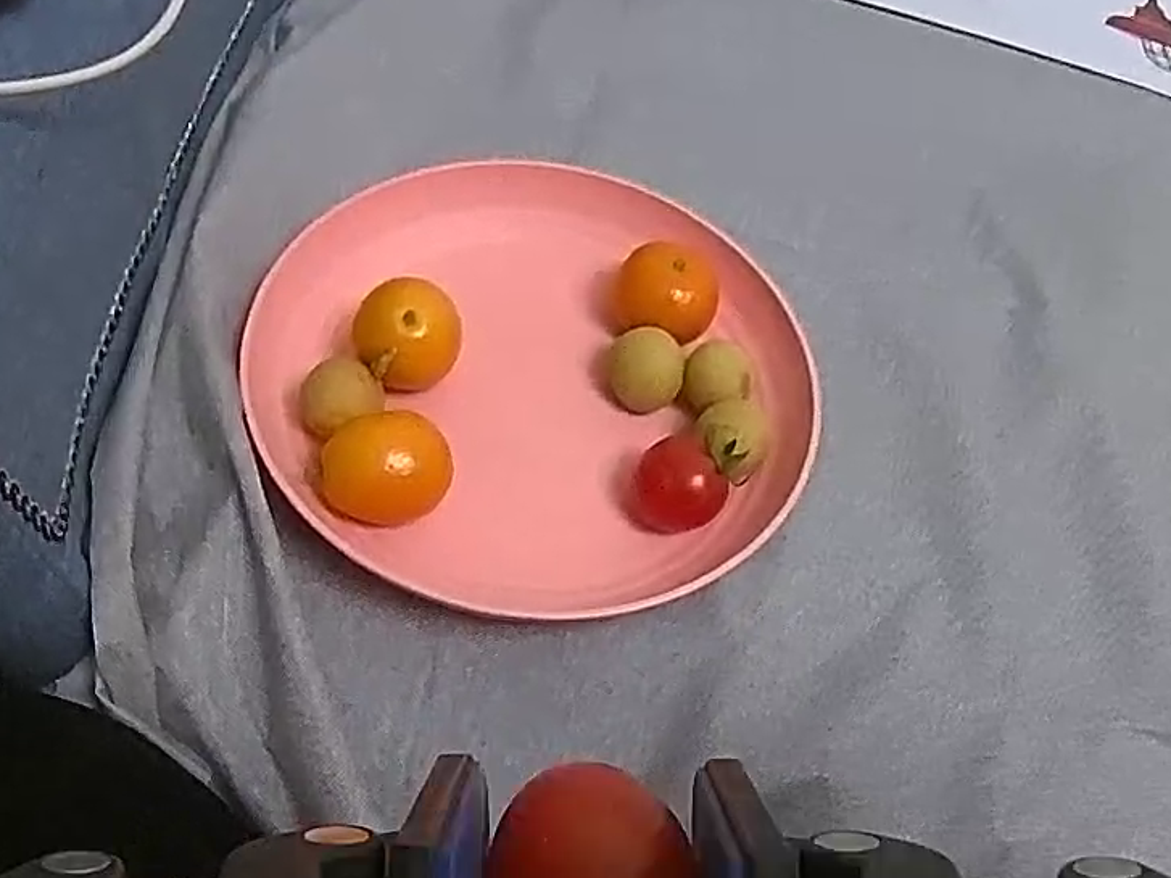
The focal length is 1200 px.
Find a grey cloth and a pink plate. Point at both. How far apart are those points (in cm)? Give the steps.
Grey cloth: at (1089, 556), depth ≈ 43.4 cm
Pink plate: at (525, 244), depth ≈ 46.0 cm
Offset across the image ≈ 24.8 cm
Depth offset = 46.0 - 43.4 = 2.6 cm
Distance = sqrt(offset across the image^2 + depth offset^2) = sqrt(24.8^2 + 2.6^2) = 24.9 cm
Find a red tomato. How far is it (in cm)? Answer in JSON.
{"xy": [588, 862], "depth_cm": 12.3}
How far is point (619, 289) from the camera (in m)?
0.441
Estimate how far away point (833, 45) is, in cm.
58.7
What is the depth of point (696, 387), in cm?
42.4
